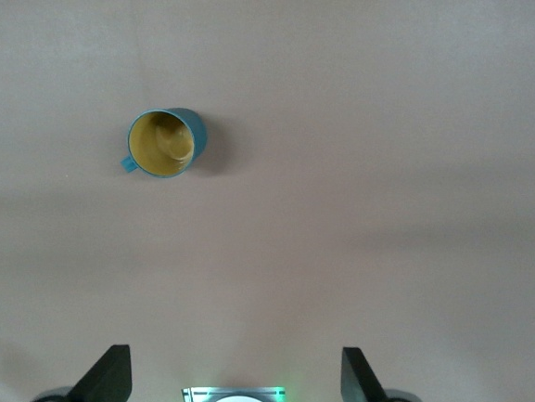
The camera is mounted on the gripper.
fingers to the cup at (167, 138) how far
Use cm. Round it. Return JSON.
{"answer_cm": 41}
